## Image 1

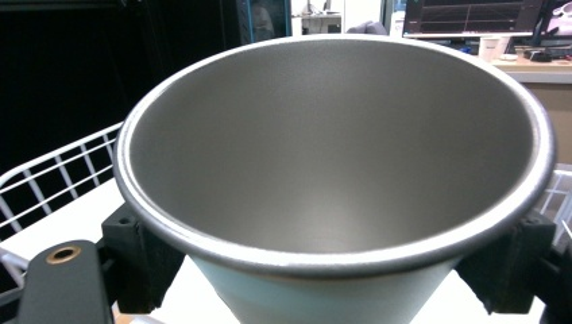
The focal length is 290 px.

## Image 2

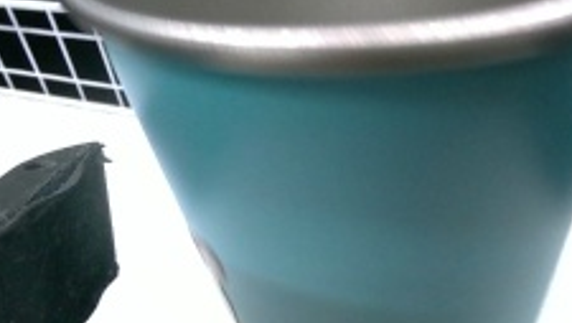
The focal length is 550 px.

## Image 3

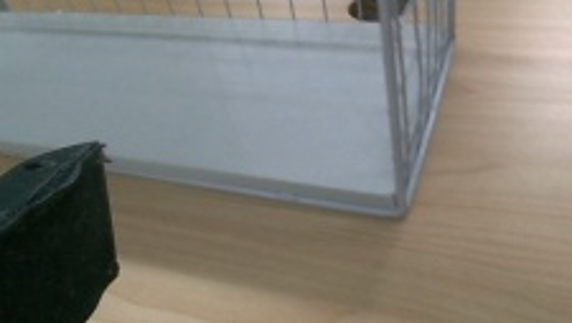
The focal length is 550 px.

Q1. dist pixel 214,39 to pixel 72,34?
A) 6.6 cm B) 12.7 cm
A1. B

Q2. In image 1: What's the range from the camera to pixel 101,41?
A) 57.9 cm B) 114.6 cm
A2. B

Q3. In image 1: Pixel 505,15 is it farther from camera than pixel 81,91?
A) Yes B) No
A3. A

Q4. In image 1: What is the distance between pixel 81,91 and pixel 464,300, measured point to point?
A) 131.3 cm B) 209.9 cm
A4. A

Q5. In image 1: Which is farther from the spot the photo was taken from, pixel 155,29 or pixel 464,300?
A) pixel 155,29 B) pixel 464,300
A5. A

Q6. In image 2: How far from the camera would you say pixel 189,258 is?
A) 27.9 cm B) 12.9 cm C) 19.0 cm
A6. C

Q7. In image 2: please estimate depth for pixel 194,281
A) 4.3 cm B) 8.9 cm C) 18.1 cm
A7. C

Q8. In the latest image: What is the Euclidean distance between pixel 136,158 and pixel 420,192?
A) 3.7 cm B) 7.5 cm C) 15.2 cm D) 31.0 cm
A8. C

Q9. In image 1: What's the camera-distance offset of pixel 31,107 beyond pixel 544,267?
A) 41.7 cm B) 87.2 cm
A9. B

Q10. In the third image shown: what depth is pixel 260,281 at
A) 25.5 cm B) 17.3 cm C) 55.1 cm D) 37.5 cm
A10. A

